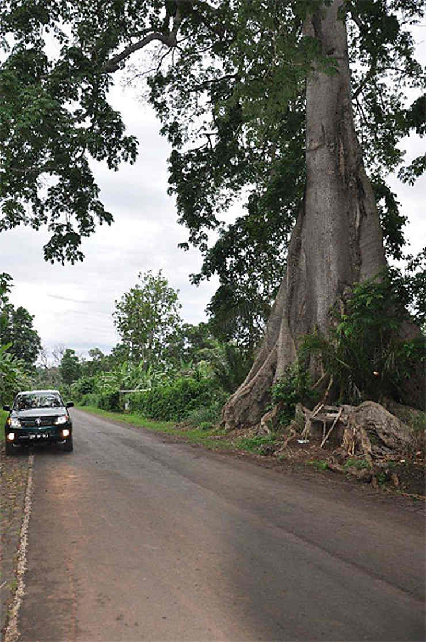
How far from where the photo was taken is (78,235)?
619 inches

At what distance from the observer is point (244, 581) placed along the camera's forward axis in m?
4.36

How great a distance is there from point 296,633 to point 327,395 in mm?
8820

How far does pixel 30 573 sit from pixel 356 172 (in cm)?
1253

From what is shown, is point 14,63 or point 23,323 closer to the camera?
point 14,63

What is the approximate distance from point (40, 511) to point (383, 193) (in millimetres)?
13692

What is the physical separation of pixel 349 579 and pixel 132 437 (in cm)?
1360

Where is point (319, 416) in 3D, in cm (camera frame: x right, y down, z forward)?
(236, 211, 1155)

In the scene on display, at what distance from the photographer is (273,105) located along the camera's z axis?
9352mm

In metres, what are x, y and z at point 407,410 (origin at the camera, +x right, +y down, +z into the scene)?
(4.04, 1.85, 10.85)

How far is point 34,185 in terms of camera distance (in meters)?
15.7

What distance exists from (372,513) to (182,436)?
1134 centimetres

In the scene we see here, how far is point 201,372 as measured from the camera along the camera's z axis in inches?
1067

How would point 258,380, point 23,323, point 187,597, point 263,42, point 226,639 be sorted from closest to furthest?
point 226,639, point 187,597, point 263,42, point 258,380, point 23,323

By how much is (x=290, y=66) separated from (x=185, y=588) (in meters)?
8.34

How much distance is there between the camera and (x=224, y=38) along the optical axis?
17.6m

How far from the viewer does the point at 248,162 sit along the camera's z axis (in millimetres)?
19750

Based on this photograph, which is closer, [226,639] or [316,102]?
[226,639]

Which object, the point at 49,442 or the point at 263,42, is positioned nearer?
the point at 263,42

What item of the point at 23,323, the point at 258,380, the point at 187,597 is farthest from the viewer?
the point at 23,323

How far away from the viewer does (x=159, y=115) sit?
1984 centimetres

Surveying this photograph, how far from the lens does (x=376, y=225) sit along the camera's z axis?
13711mm

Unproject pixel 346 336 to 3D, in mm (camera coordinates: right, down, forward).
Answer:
(2902, 343, 11359)
